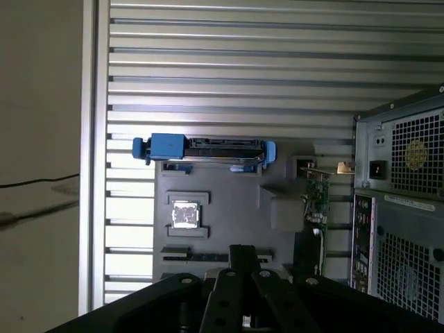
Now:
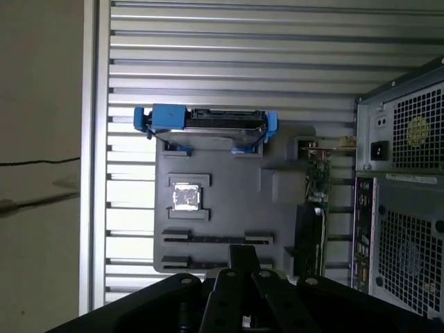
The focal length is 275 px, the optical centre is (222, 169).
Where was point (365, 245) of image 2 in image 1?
[363, 264]
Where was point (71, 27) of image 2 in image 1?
[71, 32]
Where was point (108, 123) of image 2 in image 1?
[107, 140]
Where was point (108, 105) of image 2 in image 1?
[107, 122]
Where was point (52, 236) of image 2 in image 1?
[52, 242]
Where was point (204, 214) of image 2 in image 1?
[203, 232]
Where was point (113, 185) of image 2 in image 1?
[112, 202]
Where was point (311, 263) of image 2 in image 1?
hidden
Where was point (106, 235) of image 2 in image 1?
[105, 252]
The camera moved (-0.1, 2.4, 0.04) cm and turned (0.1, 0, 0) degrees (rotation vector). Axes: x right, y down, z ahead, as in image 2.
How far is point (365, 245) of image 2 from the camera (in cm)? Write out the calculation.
In image 1: (363, 264)
Lens distortion: small
Without the rotation = (363, 264) rotated by (-0.1, 0, 0) degrees = (363, 265)
Shift in y = 265 - 245 = 20 px
Pixels from centre = 265 - 169 = 96 px
Depth = (focal length · move down - pixels from centre · move ahead) / shift = (275 · 2.4 - 96 · 0.04) / 20 = (660 - 3.84) / 20 = 656.16 / 20 = 32.8 cm
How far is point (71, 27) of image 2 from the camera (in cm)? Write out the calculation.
In image 1: (71, 32)
Lens distortion: small
Without the rotation = (71, 32) rotated by (-0.1, 0, 0) degrees = (71, 33)
Shift in y = 33 - 27 = 6 px, too small to triangulate
Depth by eye ≈ 114.4 cm
